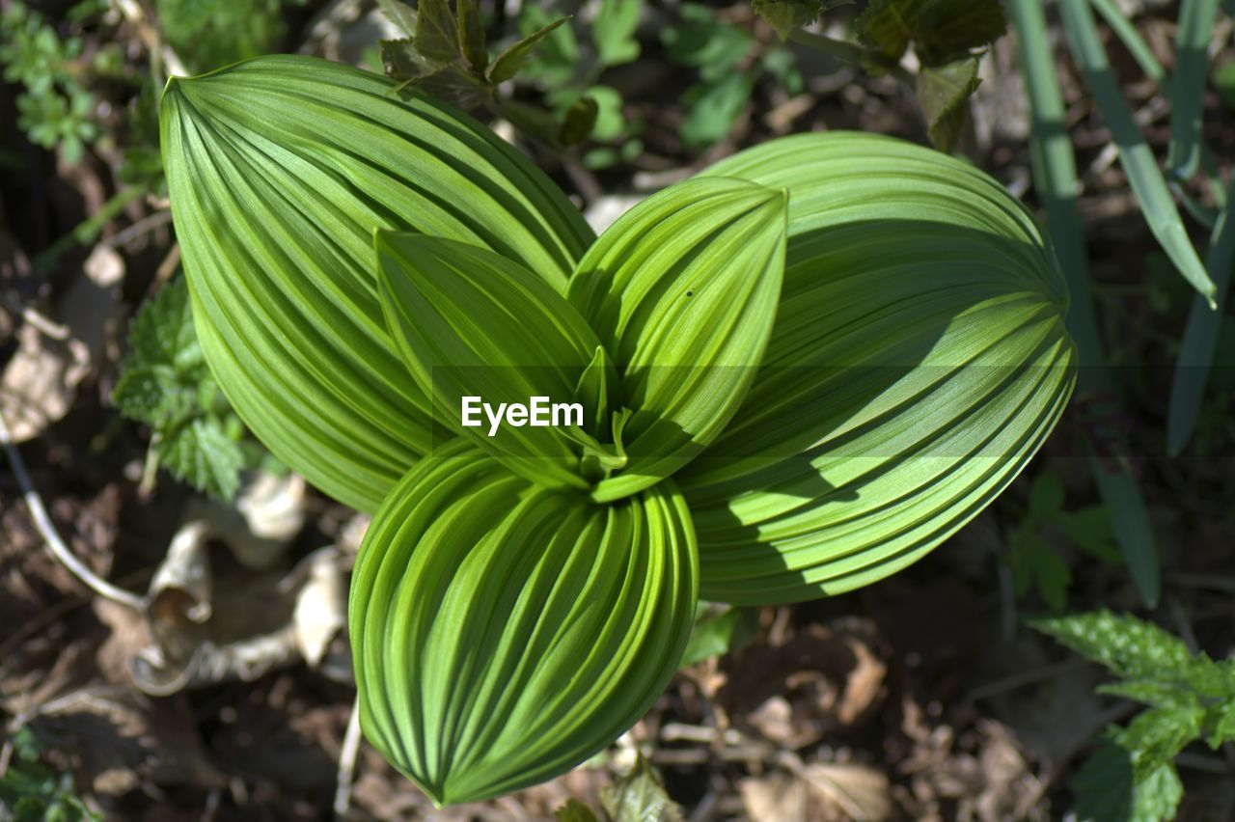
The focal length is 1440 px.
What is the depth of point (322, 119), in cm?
40.9
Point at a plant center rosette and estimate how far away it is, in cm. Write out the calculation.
Pixel: (655, 359)
Edge pixels: (204, 347), (1050, 427)
Span in pixels = √((1050 - 204)² + (427 - 347)²) = 850 px
Physical span ≈ 24.3 cm
Distance = focal length · physical span / span in pixels = 1440 · 24.3 / 850 = 41.2 cm
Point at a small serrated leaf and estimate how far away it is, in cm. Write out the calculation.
Pixel: (1120, 643)
Edge pixels: (1030, 621), (1190, 663)
Span in pixels = √((1190 - 1030)² + (663 - 621)²) = 165 px
Physical span ≈ 5.7 cm
Distance = focal length · physical span / span in pixels = 1440 · 5.7 / 165 = 49.7 cm
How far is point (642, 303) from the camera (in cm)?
41.0
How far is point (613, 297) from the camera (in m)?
0.417
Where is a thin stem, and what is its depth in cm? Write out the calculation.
Pixel: (850, 53)
Edge pixels: (789, 32), (913, 78)
Span in pixels = √((913 - 789)² + (78 - 32)²) = 132 px
Physical span ≈ 4.4 cm
Distance = focal length · physical span / span in pixels = 1440 · 4.4 / 132 = 48.0 cm
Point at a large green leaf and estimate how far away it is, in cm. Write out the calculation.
Pixel: (882, 370)
Edge pixels: (789, 600), (960, 163)
Span in pixels = √((960 - 789)² + (600 - 163)²) = 469 px
Physical span ≈ 13.6 cm
Distance = focal length · physical span / span in pixels = 1440 · 13.6 / 469 = 41.8 cm
